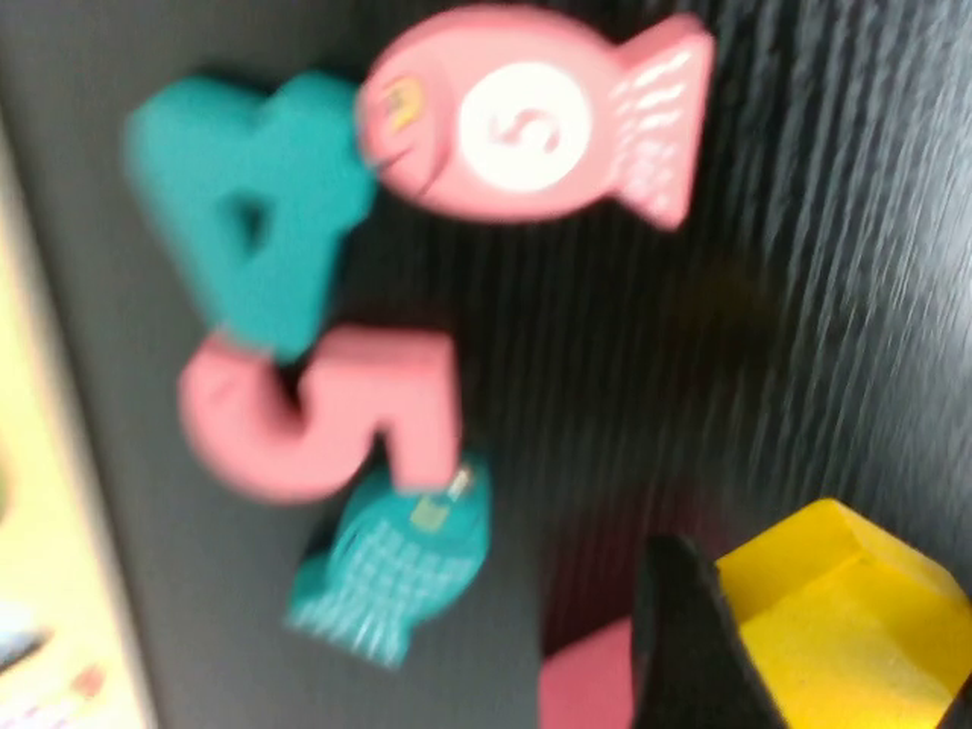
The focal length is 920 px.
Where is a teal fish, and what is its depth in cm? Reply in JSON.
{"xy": [397, 564], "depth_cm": 14.9}
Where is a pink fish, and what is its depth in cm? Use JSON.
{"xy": [524, 128], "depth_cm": 11.0}
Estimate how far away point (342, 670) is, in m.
0.185
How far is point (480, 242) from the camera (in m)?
0.131
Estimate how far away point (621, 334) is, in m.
0.137
